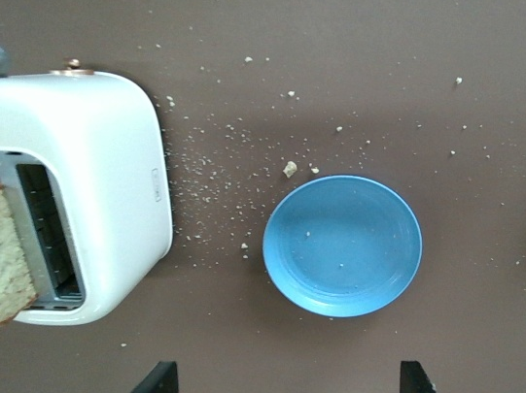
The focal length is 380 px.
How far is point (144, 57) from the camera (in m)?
0.405
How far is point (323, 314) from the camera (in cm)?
50.8
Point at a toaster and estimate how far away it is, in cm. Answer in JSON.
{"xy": [83, 170], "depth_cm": 30.0}
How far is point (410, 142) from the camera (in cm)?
43.6
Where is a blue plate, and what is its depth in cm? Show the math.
Position in the image: (342, 238)
Edge pixels: (263, 246), (421, 246)
Apparent size = 421 - 263 = 158 px
Actual size ≈ 19.5 cm
Depth = focal length * actual size / apparent size = 380 * 19.5 / 158 = 46.9 cm
